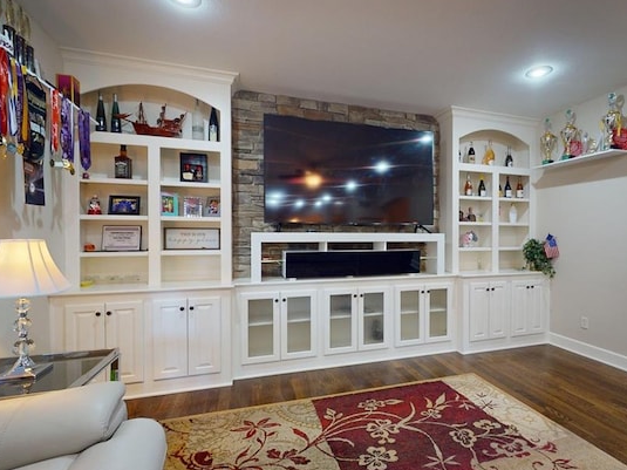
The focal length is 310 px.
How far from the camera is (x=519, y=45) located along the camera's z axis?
222cm

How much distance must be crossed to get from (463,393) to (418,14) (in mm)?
2714

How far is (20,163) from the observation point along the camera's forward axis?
6.21 feet

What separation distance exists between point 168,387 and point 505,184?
421 centimetres

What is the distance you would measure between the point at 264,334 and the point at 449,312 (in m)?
1.98

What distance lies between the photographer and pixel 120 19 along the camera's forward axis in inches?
81.8

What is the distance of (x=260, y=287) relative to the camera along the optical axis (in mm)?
2795

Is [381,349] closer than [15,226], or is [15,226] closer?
[15,226]

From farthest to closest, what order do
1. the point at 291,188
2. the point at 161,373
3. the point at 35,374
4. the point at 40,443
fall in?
the point at 291,188, the point at 161,373, the point at 35,374, the point at 40,443

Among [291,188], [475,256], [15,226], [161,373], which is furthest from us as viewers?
[475,256]

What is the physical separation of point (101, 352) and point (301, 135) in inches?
91.4

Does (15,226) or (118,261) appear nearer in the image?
(15,226)

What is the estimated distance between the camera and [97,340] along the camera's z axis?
2378 millimetres

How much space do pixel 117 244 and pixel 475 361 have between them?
3499mm

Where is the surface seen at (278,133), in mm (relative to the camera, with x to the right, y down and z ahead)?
(-326, -961, 2987)

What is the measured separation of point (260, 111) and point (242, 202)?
919mm

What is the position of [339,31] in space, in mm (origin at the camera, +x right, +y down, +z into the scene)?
(178, -1376, 2133)

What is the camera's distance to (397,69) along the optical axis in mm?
2619

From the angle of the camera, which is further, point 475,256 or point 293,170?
point 475,256

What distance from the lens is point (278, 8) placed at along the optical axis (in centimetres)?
195

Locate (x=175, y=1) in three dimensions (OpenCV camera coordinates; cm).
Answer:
(-81, -138, 191)

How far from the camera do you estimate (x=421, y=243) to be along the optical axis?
3614 millimetres

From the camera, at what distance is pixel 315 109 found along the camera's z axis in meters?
3.30
